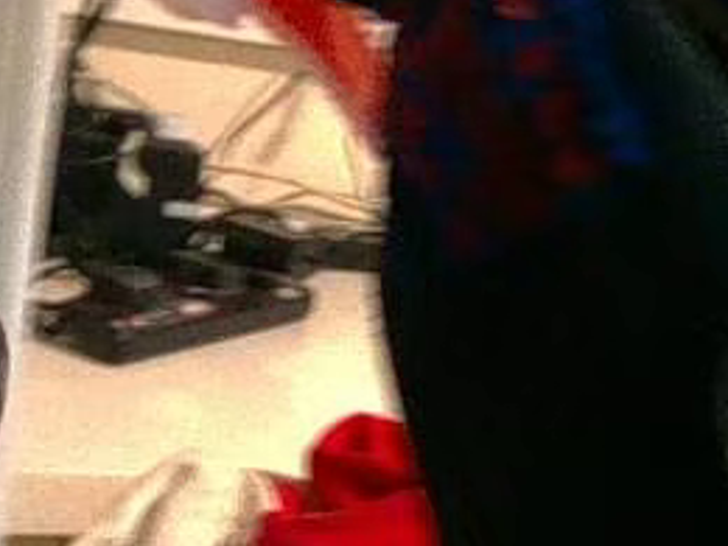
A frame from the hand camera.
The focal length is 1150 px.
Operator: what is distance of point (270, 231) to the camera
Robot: 871 mm
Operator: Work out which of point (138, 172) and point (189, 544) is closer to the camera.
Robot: Point (189, 544)
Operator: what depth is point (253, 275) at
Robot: 862 mm
